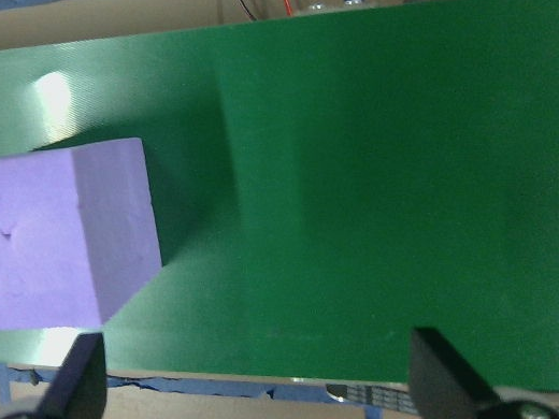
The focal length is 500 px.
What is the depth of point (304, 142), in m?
0.20
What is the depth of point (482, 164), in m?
0.19
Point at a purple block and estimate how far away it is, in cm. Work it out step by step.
Position in the image: (44, 237)
Endpoints: (34, 153), (61, 327)
Apparent span = √((61 − 34)² + (327 − 153)²) = 176 px
Physical span ≈ 5.8 cm
Distance = focal length × physical span / apparent span = 500 × 5.8 / 176 = 16.5 cm
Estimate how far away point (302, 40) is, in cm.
19.6
